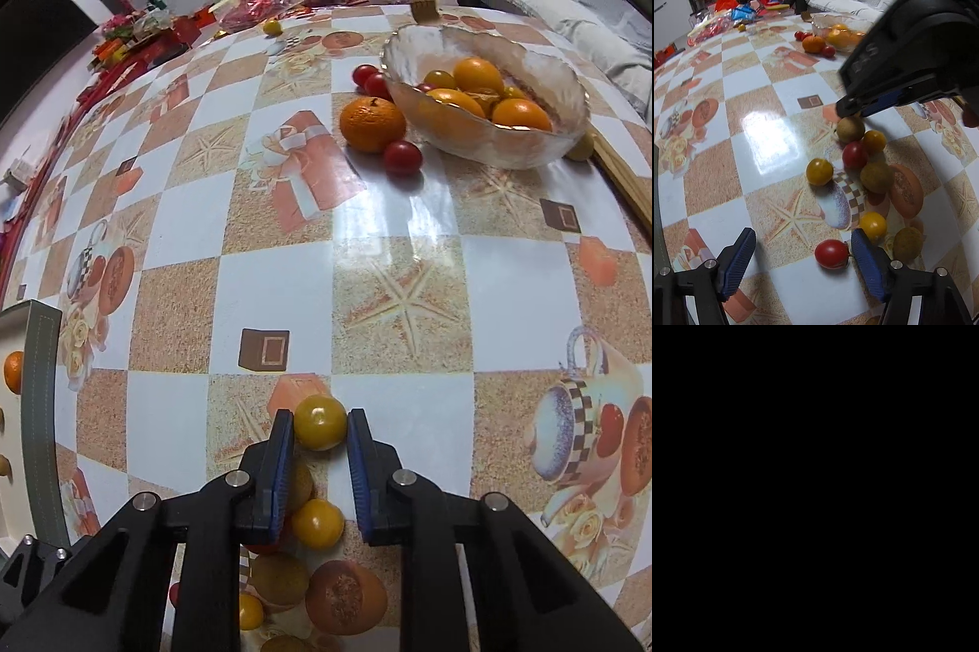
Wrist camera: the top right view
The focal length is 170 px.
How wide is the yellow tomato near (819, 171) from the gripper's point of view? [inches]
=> 0.8 in.
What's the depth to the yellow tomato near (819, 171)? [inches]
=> 5.0 in.
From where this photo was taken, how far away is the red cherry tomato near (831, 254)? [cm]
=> 10.6 cm.
